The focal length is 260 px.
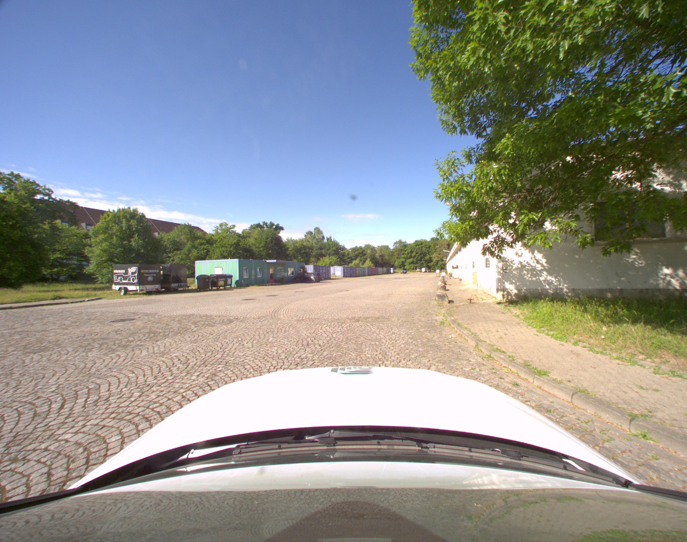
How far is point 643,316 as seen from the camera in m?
5.52

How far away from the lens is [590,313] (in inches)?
232

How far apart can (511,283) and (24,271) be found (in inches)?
1845

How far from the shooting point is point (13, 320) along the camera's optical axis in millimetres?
9647

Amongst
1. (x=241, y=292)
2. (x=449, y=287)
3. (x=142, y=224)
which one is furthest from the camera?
(x=142, y=224)

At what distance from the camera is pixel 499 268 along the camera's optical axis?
9.60m

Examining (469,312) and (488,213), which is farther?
(469,312)

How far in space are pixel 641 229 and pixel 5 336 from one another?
49.0 feet

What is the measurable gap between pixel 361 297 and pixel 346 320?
243 inches

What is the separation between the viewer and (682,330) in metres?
4.31

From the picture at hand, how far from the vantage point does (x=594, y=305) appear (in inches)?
250

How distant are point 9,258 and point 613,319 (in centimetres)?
4300

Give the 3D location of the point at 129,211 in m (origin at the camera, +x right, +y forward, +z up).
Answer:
(-35.43, 41.66, 9.30)

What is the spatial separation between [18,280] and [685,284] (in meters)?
47.6

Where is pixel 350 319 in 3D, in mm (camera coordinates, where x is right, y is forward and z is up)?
(71, 7953, -1532)

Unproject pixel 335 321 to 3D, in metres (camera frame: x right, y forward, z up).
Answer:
(-0.39, 7.60, -1.54)

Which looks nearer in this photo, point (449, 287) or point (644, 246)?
point (644, 246)

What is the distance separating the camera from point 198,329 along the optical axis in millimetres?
7147

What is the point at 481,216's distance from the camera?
6.97 meters

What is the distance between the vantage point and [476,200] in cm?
611

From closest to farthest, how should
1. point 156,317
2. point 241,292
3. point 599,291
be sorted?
1. point 599,291
2. point 156,317
3. point 241,292

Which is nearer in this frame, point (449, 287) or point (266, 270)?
point (449, 287)

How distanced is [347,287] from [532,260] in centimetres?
1670
